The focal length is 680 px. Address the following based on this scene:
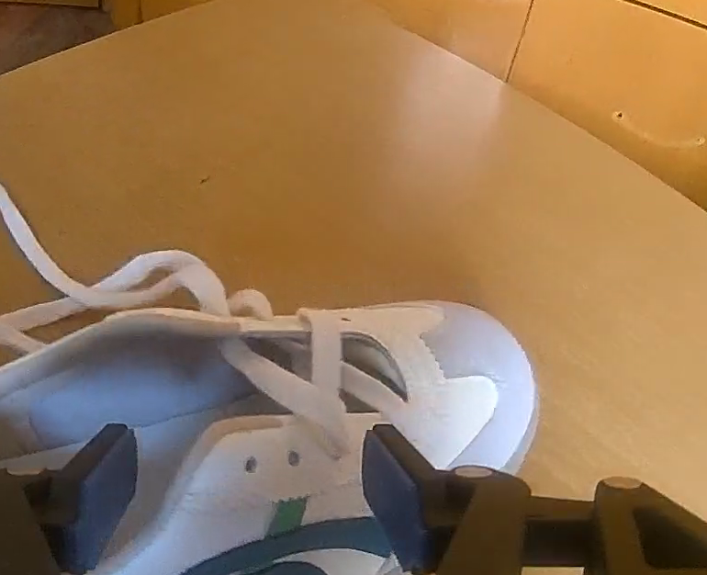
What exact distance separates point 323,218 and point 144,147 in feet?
0.404

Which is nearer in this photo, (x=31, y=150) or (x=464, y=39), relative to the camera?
(x=31, y=150)

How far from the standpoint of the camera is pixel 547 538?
0.302ft

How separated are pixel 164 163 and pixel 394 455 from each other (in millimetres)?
322

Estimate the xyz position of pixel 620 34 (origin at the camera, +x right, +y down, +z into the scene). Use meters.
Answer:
(0.254, -0.234, 0.575)

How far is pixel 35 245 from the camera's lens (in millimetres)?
331

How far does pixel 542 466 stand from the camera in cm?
29.8

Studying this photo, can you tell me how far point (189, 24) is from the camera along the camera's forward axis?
528 mm

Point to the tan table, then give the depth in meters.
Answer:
[337, 129], 0.445 meters

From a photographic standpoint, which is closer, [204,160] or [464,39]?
[204,160]

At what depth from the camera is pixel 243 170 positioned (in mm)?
403

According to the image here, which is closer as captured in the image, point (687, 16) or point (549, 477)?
point (549, 477)

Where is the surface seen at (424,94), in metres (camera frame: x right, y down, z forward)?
(0.055, -0.143, 0.495)

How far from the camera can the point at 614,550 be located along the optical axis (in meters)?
0.077

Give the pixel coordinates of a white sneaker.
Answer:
(429, 387)

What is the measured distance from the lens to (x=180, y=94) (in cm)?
45.2

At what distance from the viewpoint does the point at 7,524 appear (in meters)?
0.074

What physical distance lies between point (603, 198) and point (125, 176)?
310 millimetres

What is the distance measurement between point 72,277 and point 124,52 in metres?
0.239
